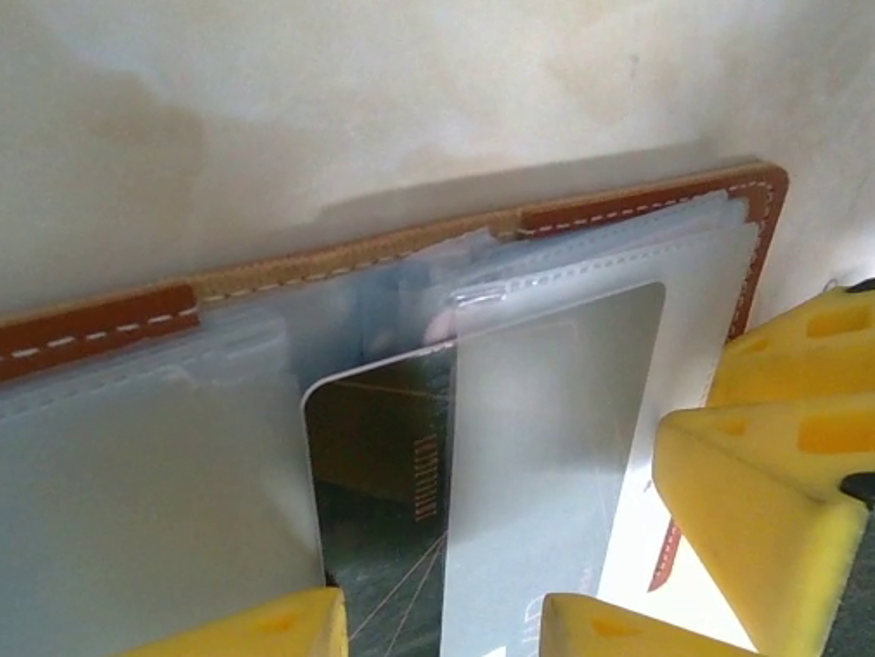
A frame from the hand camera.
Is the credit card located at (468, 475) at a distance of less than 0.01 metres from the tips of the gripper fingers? No.
